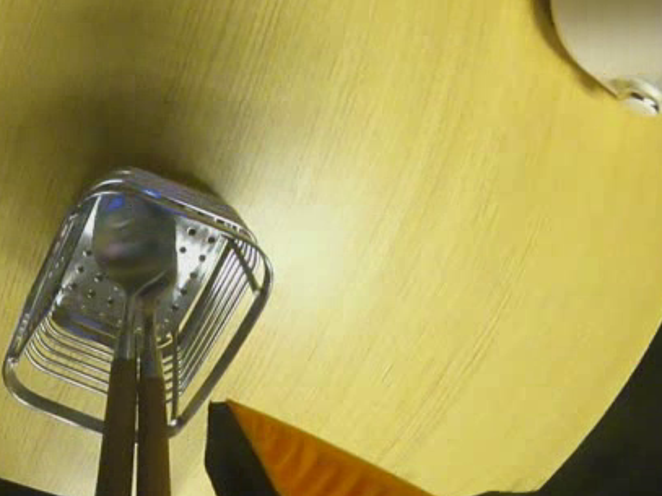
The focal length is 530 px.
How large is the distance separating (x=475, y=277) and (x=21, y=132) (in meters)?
0.280

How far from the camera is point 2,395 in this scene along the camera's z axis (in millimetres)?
274

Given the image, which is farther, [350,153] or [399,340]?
[399,340]

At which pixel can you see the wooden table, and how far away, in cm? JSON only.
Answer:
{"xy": [376, 95], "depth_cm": 27.8}

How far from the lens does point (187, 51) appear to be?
0.807ft

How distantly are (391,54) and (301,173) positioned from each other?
0.295ft

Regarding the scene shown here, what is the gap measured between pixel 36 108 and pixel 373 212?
0.628 feet

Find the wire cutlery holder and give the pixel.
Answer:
(135, 306)

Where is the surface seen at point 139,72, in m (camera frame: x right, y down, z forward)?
(-0.091, -0.102, 0.242)

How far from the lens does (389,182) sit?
0.293m

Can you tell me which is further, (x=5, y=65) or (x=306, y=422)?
(x=306, y=422)

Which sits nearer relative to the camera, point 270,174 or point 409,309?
point 270,174

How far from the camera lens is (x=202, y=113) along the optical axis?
257 millimetres

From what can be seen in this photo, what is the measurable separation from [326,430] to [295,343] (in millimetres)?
80

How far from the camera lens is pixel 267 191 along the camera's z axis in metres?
0.277

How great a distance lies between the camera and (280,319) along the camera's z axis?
0.986 ft

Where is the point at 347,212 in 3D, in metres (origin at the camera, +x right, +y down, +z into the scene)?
(0.009, -0.022, 0.292)

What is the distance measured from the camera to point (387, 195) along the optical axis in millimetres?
296

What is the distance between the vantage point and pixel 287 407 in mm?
321
